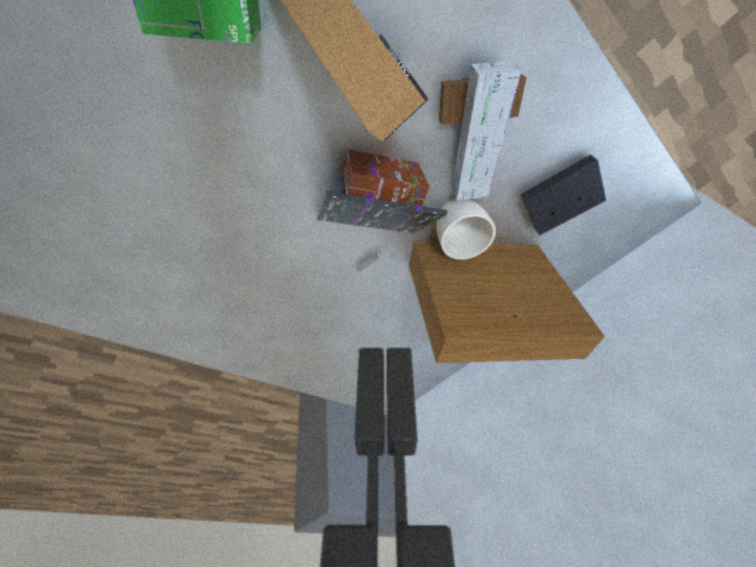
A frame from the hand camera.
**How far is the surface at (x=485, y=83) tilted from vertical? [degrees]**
81°

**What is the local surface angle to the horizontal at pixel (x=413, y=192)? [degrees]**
0°

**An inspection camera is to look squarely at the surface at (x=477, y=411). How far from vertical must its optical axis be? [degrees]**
90°

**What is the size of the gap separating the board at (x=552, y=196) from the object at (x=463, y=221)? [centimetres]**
5.5 cm

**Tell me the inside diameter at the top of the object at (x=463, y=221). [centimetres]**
6.5 cm

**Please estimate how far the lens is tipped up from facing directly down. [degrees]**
44°

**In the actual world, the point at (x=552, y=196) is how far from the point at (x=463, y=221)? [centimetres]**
12.0 cm

